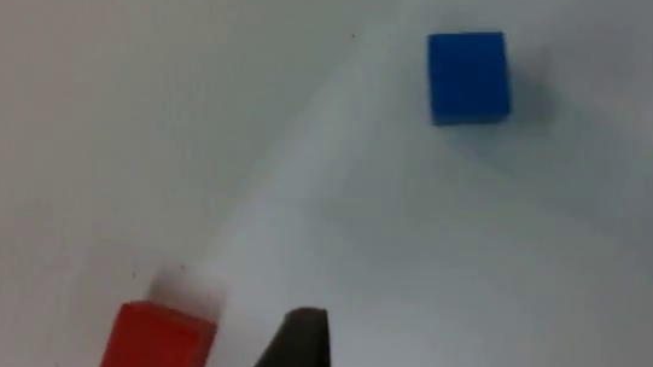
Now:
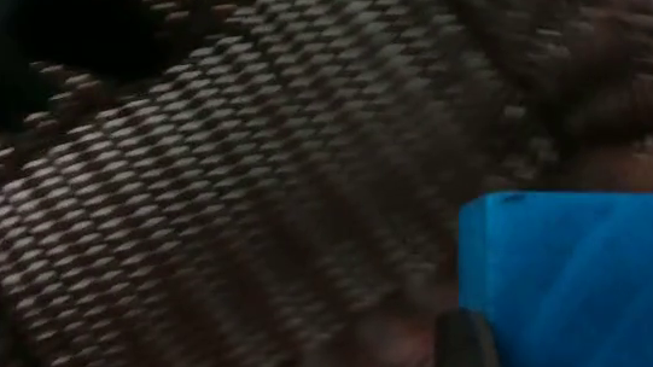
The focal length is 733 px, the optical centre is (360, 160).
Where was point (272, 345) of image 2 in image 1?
out of view
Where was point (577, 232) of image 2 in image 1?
moved
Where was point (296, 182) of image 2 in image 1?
out of view
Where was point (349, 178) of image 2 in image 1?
out of view
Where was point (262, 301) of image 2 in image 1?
out of view
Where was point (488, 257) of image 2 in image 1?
moved
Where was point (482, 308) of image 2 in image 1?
on the gripper
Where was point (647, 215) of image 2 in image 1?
moved
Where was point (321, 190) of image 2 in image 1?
out of view
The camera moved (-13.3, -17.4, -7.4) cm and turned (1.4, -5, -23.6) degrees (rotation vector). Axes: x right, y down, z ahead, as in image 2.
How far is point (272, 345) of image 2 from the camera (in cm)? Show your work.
Match in image 1: out of view, so can't triangulate
Depth ≈ 37.7 cm
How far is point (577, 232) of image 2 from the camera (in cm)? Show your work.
Match in image 1: it moved, so can't triangulate
Depth ≈ 11.7 cm
